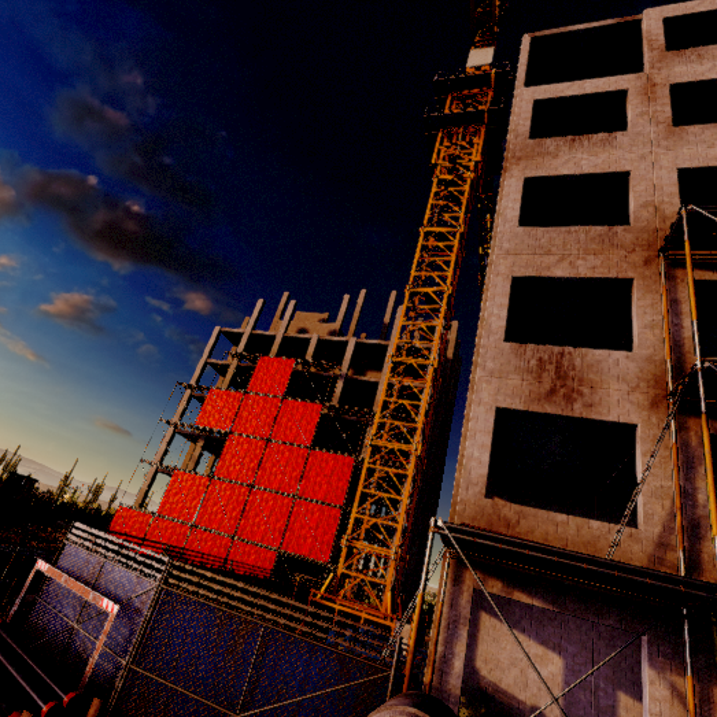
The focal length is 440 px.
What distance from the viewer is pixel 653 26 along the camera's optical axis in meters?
16.3

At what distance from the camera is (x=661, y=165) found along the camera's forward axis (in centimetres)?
1305

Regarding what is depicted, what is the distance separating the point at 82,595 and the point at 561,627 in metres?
14.3

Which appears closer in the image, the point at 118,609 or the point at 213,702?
the point at 213,702

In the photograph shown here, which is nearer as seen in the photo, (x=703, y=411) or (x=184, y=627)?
(x=184, y=627)

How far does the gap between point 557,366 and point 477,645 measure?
10381 mm

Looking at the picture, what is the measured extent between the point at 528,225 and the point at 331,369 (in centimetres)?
2652

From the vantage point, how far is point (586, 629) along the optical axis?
1446cm

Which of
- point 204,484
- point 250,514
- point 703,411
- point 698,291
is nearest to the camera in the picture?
point 703,411

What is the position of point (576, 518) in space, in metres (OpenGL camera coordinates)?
(4.38, -3.25, -9.04)

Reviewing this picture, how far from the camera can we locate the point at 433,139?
3463 centimetres

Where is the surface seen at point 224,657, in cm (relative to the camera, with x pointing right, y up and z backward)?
(-198, -439, -632)

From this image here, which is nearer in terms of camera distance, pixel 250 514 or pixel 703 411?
pixel 703 411

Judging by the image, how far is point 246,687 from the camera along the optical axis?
600 centimetres

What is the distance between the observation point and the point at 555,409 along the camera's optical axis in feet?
33.6

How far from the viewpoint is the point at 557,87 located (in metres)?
16.0

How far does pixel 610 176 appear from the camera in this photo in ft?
44.4

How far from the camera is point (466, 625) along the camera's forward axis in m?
8.55

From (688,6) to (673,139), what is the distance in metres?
7.27

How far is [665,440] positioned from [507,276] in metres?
5.50

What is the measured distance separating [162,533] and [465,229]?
110ft

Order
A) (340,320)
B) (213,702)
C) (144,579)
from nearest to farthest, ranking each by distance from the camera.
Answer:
1. (213,702)
2. (144,579)
3. (340,320)

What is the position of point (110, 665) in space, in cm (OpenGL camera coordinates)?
(-397, -490, -678)
